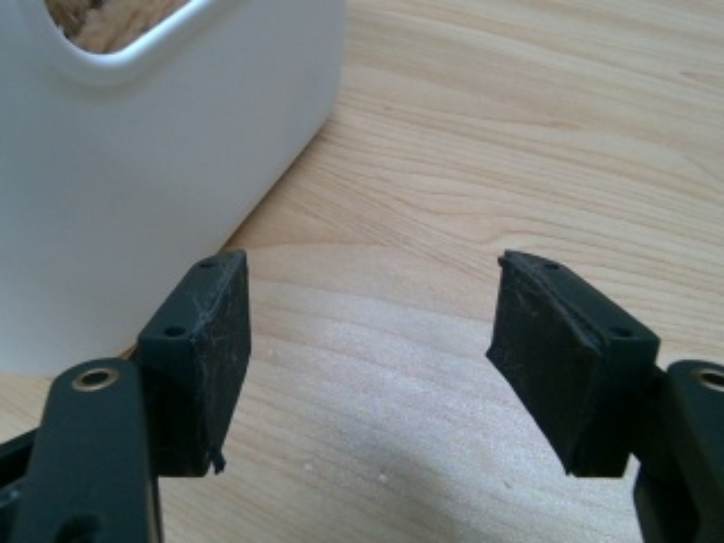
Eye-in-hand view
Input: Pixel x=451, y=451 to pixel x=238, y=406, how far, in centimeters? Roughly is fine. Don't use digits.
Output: six centimetres
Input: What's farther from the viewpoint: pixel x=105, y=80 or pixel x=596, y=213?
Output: pixel x=596, y=213
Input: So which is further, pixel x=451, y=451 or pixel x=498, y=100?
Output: pixel x=498, y=100
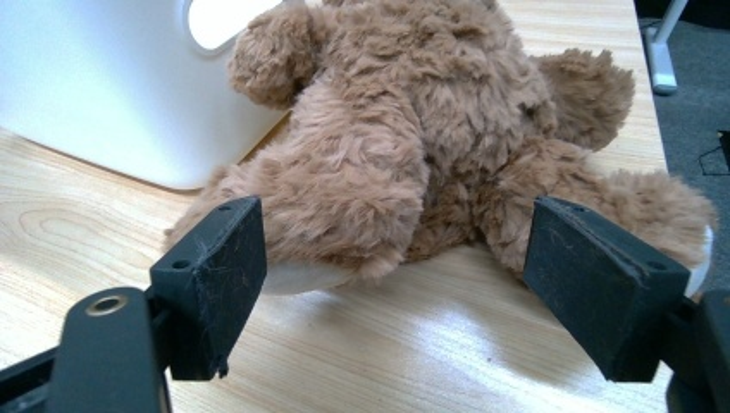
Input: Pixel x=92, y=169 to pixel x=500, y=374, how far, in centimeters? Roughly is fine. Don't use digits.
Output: thirty-one centimetres
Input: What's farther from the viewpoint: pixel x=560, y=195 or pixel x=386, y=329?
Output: pixel x=386, y=329
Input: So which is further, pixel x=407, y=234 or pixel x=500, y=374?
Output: pixel x=500, y=374
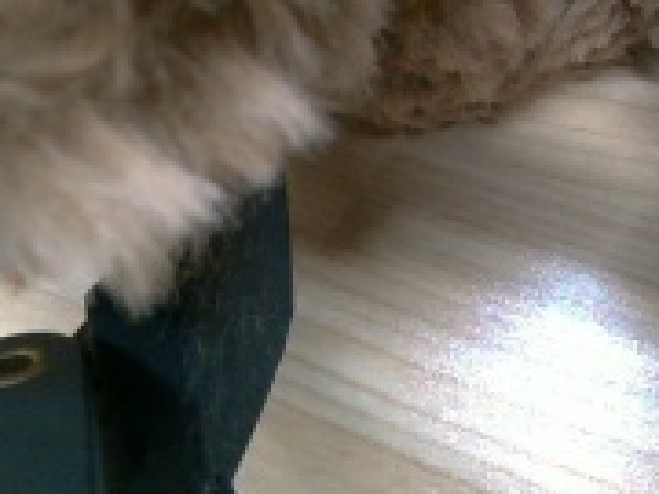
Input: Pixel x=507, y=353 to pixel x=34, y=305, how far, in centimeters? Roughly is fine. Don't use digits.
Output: six centimetres
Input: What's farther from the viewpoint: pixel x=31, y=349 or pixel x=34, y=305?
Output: pixel x=34, y=305
